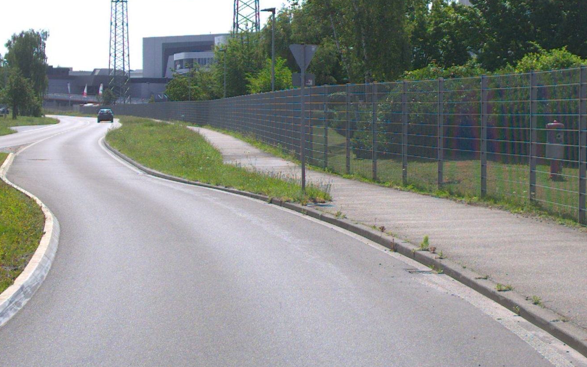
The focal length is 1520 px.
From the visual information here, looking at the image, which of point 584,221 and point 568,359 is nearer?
point 568,359

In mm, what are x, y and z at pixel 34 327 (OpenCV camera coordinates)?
(-1919, 1056, 11294)

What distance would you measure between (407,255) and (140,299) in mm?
5408

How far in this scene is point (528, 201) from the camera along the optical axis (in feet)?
75.1

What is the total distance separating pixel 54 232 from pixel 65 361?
8584mm

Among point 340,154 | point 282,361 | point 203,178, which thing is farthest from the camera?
point 340,154

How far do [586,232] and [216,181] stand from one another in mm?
14751

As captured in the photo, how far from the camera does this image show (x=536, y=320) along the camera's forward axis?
471 inches

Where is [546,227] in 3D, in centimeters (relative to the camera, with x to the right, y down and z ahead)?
(336, 58, 2022)

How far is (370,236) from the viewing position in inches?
804

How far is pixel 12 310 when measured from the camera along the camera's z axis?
38.0ft

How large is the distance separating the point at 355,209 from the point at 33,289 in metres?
11.7

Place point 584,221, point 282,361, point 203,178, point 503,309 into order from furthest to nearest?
point 203,178 > point 584,221 > point 503,309 > point 282,361

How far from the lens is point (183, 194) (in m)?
29.3

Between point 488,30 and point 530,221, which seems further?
point 488,30

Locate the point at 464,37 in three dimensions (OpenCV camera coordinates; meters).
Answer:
(8.67, -7.39, 77.15)

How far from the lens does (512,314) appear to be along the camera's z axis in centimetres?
1253

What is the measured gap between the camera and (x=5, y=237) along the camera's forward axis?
17.3 meters

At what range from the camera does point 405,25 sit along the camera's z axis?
1903 inches

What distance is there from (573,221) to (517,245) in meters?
2.87

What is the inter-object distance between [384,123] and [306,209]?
7.45 meters

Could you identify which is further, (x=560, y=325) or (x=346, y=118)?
(x=346, y=118)

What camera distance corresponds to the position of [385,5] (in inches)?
1874
